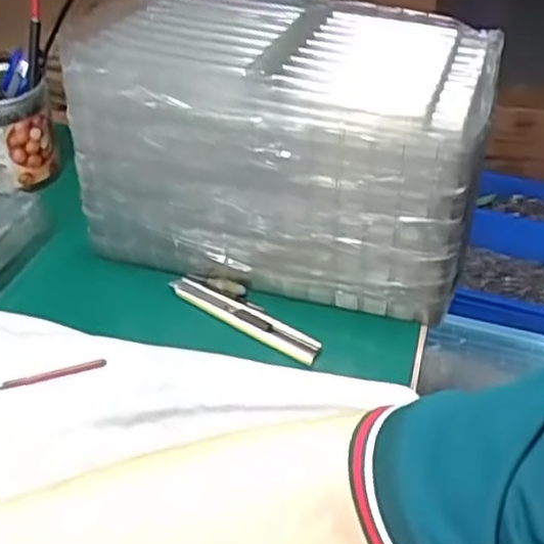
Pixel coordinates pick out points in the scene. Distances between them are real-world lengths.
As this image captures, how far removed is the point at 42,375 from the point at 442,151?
28.9cm

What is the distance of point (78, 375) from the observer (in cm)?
48.2

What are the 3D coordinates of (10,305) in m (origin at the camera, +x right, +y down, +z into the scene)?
(-0.188, 0.024, 0.538)

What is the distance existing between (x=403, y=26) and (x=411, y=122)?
14.5 centimetres

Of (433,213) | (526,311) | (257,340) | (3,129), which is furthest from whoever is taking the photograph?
(526,311)

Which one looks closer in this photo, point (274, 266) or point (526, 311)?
point (274, 266)

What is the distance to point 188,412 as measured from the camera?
1.492 feet

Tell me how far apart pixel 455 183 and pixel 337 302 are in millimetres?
126

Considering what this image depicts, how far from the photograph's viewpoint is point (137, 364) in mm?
487

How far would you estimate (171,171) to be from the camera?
0.51m

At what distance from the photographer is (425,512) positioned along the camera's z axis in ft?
0.84

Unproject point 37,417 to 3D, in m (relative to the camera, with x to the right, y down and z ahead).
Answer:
(-0.142, 0.088, 0.455)

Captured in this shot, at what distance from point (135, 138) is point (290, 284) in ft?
0.49

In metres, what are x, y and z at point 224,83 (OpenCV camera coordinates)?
(-0.030, -0.120, 0.466)

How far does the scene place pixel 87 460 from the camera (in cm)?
42.9

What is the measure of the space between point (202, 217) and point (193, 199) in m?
0.01

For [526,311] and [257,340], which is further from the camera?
[526,311]

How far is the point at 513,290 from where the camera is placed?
1472mm

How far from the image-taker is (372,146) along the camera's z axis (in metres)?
0.45

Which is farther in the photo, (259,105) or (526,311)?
(526,311)

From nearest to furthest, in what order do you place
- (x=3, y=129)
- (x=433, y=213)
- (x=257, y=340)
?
(x=433, y=213)
(x=257, y=340)
(x=3, y=129)

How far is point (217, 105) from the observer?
0.47m

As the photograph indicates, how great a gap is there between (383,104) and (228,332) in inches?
9.56
